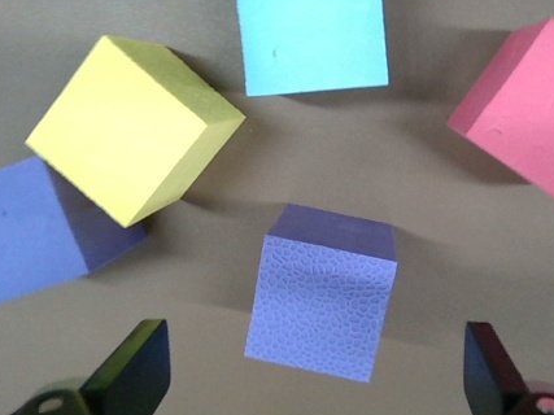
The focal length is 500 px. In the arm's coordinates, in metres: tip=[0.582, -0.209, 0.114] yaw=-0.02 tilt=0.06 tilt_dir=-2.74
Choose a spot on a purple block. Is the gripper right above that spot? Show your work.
Purple block: pixel (25, 232)
Spot straight below the gripper: (332, 283)
Gap right in the picture ≈ -0.142 m
Gap up in the picture ≈ 0.023 m
Picture right, in the arm's axes = (cos(yaw), sin(yaw)) = (cos(-0.02), sin(-0.02)) = (1.000, -0.020)
Picture up, in the arm's axes = (-sin(yaw), cos(yaw)) = (0.020, 1.000)
Move = gap right * picture right + gap up * picture up = -0.142 * (1.000, -0.020) + 0.023 * (0.020, 1.000) = (-0.142, 0.026) m
Target = tip + move = (0.582, -0.209) + (-0.142, 0.026) = (0.440, -0.183) m
Distance to move = sqrt((-0.142)^2 + 0.026^2) = 0.144 m
Lined up (within 0.02 m)? 0.144 >= 0.02, so no
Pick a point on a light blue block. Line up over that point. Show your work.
Light blue block: pixel (310, 8)
Spot straight below the gripper: (332, 283)
Gap right in the picture ≈ -0.005 m
Gap up in the picture ≈ 0.119 m
Picture right, in the arm's axes = (cos(yaw), sin(yaw)) = (cos(-0.02), sin(-0.02)) = (1.000, -0.020)
Picture up, in the arm's axes = (-sin(yaw), cos(yaw)) = (0.020, 1.000)
Move = gap right * picture right + gap up * picture up = -0.005 * (1.000, -0.020) + 0.119 * (0.020, 1.000) = (-0.003, 0.119) m
Target = tip + move = (0.582, -0.209) + (-0.003, 0.119) = (0.579, -0.090) m
Distance to move = sqrt((-0.003)^2 + 0.119^2) = 0.119 m
Lined up before moving (within 0.02 m)? 0.119 >= 0.02, so no
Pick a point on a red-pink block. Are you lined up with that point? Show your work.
Red-pink block: pixel (553, 108)
Spot straight below the gripper: (332, 283)
Gap right in the picture ≈ 0.095 m
Gap up in the picture ≈ 0.076 m
Picture right, in the arm's axes = (cos(yaw), sin(yaw)) = (cos(-0.02), sin(-0.02)) = (1.000, -0.020)
Picture up, in the arm's axes = (-sin(yaw), cos(yaw)) = (0.020, 1.000)
Move = gap right * picture right + gap up * picture up = 0.095 * (1.000, -0.020) + 0.076 * (0.020, 1.000) = (0.097, 0.074) m
Target = tip + move = (0.582, -0.209) + (0.097, 0.074) = (0.679, -0.135) m
Distance to move = sqrt(0.097^2 + 0.074^2) = 0.122 m
Lined up (within 0.02 m)? 0.122 >= 0.02, so no
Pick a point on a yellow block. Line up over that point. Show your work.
Yellow block: pixel (134, 127)
Spot straight below the gripper: (332, 283)
Gap right in the picture ≈ -0.084 m
Gap up in the picture ≈ 0.071 m
Picture right, in the arm's axes = (cos(yaw), sin(yaw)) = (cos(-0.02), sin(-0.02)) = (1.000, -0.020)
Picture up, in the arm's axes = (-sin(yaw), cos(yaw)) = (0.020, 1.000)
Move = gap right * picture right + gap up * picture up = -0.084 * (1.000, -0.020) + 0.071 * (0.020, 1.000) = (-0.083, 0.073) m
Target = tip + move = (0.582, -0.209) + (-0.083, 0.073) = (0.499, -0.136) m
Distance to move = sqrt((-0.083)^2 + 0.073^2) = 0.111 m
Lined up before moving (within 0.02 m)? 0.111 >= 0.02, so no
